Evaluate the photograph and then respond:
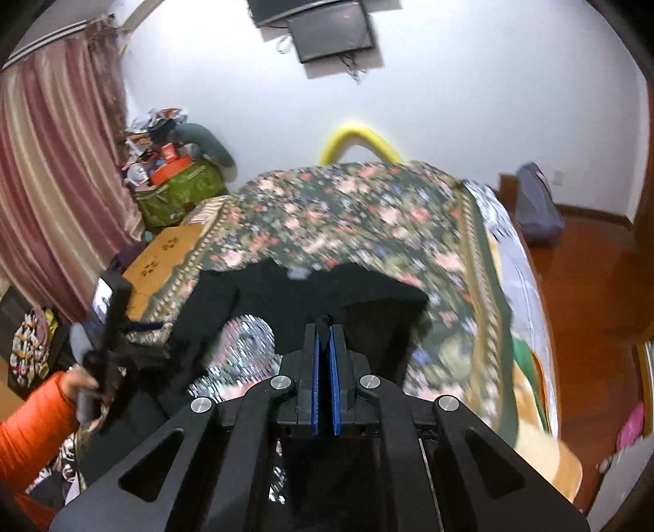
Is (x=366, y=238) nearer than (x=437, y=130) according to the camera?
Yes

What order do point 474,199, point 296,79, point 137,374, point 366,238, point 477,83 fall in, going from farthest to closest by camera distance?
point 296,79, point 477,83, point 474,199, point 366,238, point 137,374

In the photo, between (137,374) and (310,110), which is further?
(310,110)

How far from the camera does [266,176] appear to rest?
0.771 meters

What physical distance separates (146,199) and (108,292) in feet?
5.521

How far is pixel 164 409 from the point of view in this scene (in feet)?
0.766

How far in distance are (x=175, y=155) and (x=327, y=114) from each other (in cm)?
99.8

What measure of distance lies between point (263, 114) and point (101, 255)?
56.80 inches

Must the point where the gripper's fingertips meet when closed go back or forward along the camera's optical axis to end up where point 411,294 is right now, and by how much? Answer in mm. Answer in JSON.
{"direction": "forward", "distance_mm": 166}

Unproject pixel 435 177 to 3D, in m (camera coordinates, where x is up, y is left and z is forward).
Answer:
(0.234, -0.290, 0.552)

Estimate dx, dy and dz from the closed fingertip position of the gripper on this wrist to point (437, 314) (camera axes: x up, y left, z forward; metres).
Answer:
(-0.016, -0.141, 0.149)

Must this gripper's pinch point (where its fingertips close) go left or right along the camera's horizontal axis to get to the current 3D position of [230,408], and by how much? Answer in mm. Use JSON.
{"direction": "left", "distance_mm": 30}

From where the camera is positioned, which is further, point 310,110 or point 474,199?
point 310,110

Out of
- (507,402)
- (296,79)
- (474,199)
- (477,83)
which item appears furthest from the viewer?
(296,79)

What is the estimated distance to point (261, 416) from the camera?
2.48 inches

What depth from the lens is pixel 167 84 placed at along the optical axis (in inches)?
48.59

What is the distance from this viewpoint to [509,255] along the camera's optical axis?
1.278 feet

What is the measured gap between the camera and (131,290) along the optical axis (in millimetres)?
242

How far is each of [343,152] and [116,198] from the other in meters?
1.687

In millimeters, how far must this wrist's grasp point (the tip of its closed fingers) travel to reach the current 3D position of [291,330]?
171

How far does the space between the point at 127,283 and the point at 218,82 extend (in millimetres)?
1621

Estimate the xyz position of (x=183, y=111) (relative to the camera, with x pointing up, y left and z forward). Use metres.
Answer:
(1.188, 1.012, 1.403)

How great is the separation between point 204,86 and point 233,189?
849 mm

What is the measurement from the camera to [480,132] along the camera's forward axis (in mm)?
1003

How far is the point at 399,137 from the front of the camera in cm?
120.5

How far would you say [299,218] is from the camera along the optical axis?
24.45 inches

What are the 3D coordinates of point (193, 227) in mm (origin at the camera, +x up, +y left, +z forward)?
(174, 493, 898)
